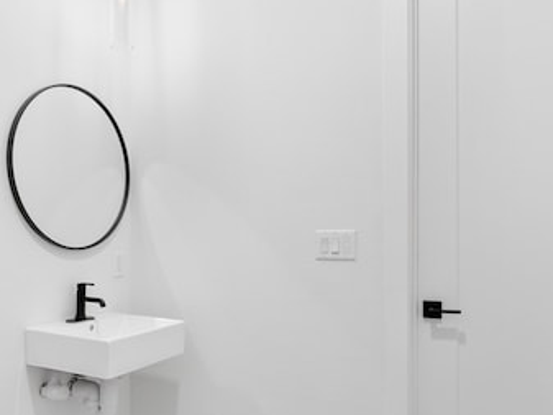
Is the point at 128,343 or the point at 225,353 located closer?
the point at 128,343

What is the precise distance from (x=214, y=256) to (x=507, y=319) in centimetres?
108

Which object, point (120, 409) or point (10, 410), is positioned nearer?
point (10, 410)

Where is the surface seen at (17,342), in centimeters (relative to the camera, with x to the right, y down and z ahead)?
(-89, 46, 181)

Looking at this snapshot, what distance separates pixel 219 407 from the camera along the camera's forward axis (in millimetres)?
2217

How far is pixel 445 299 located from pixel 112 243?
1.32 meters

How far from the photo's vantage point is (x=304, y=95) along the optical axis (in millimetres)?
2125

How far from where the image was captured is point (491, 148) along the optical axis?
194cm

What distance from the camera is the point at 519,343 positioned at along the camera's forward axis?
1.87 m

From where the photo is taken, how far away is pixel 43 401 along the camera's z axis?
1.91 m

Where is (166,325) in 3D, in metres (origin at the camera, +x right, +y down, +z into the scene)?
(-0.42, 0.45, 2.07)

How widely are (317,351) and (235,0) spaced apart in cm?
140

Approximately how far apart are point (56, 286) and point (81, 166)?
47 cm

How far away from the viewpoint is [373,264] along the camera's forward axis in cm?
199

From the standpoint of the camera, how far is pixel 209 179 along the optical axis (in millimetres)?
2277

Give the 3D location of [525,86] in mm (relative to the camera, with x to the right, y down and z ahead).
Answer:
(790, -383, 1904)

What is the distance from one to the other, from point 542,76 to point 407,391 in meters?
1.11

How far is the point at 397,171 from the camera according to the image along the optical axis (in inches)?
76.8

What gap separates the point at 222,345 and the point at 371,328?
614 millimetres

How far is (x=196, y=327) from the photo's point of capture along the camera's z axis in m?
2.27

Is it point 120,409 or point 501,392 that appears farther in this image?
point 120,409
